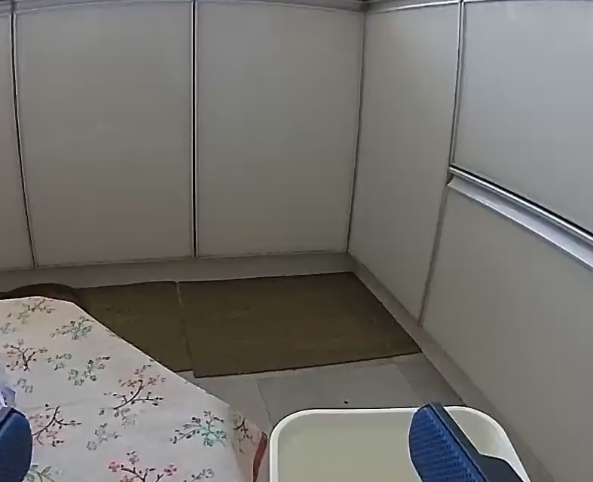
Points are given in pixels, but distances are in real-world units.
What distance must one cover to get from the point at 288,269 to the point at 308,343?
0.992 feet

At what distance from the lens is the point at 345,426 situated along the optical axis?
0.402m

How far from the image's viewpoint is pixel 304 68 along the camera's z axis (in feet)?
3.421

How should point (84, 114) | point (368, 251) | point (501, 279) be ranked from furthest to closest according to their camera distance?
point (368, 251)
point (84, 114)
point (501, 279)

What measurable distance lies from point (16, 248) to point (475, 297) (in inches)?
39.69

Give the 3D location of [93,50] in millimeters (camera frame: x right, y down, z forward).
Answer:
(-423, -427, 881)

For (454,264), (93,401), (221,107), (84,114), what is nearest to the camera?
(93,401)

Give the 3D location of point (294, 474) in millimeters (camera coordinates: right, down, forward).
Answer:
(4, 220, 402)

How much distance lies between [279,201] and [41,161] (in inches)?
22.65

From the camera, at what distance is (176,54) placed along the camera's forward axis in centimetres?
94.5

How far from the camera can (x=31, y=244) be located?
3.245 ft

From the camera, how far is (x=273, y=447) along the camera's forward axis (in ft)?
1.150

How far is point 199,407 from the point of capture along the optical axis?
39.9 cm

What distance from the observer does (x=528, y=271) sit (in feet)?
2.006

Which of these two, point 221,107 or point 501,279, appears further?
point 221,107

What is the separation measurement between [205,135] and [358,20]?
46.8cm

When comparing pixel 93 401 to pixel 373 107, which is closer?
pixel 93 401

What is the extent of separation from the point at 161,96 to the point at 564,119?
0.800 metres

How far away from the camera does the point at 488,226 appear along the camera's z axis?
2.299 feet

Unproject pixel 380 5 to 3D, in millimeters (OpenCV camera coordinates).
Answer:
(209, -536, 957)

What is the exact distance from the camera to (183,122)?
1004 millimetres

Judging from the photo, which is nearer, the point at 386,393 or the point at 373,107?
the point at 386,393

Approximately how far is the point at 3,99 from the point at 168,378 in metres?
0.807
